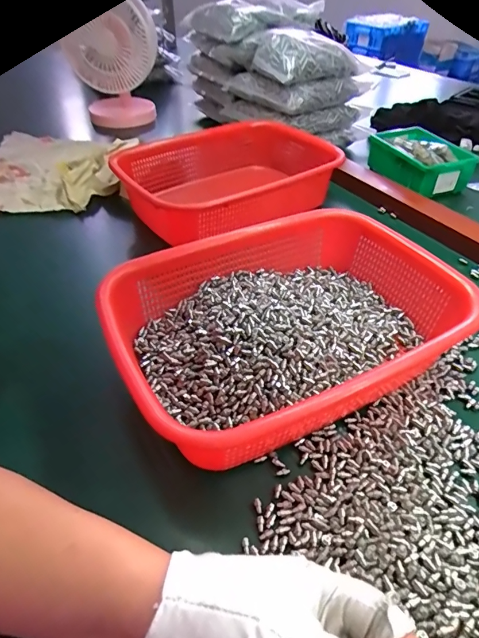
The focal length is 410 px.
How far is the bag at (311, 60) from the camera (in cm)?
67.9
